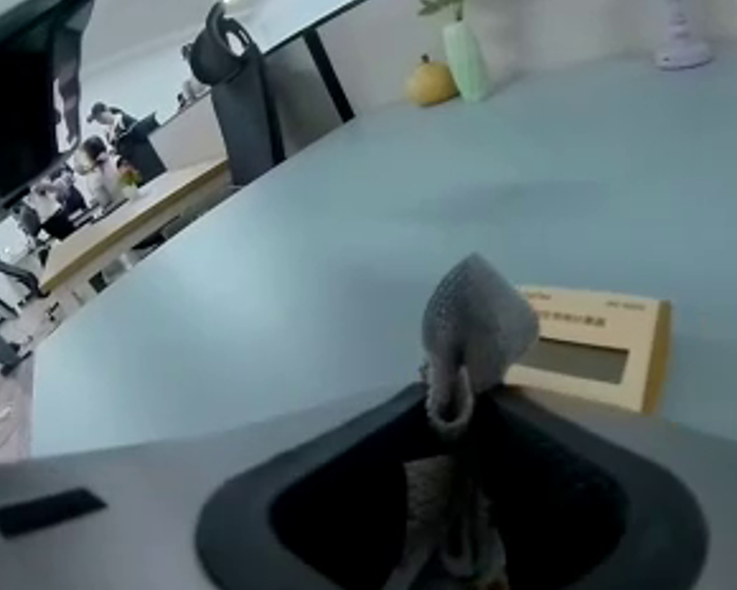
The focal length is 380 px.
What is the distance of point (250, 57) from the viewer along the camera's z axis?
784mm

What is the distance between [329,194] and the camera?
0.469 meters

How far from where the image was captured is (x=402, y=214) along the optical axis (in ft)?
1.091

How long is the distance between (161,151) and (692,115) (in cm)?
241.4

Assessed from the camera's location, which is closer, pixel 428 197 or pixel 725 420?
pixel 725 420

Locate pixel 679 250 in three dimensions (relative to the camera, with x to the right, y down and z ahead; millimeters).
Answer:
(156, -15, 154)

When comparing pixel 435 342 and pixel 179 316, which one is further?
pixel 179 316

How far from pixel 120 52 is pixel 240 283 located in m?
5.578

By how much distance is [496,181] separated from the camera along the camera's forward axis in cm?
30.1

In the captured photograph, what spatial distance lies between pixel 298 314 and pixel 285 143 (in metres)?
1.019

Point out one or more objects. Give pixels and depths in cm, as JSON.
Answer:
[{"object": "cloth", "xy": [473, 326], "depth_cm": 10.5}]

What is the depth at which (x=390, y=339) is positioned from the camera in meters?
0.222

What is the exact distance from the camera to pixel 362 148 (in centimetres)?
58.1

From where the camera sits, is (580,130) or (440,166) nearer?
(580,130)

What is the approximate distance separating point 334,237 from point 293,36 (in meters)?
0.776

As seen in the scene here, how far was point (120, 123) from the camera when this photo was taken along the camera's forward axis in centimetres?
344.5

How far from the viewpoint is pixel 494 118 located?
1.399 ft

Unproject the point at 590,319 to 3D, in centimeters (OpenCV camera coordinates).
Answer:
(8.6, 1.3, 13.8)
